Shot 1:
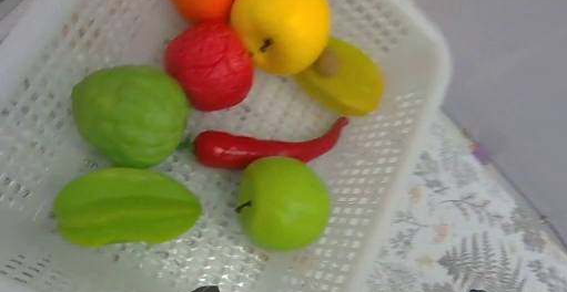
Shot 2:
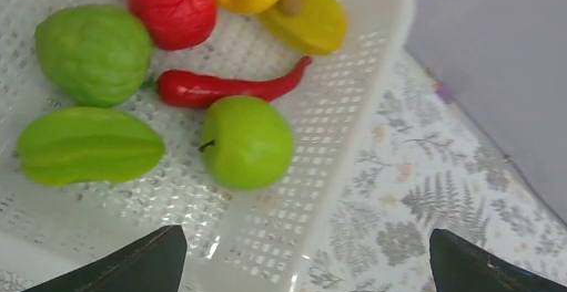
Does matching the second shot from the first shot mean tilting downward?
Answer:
yes
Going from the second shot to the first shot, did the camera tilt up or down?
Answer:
up
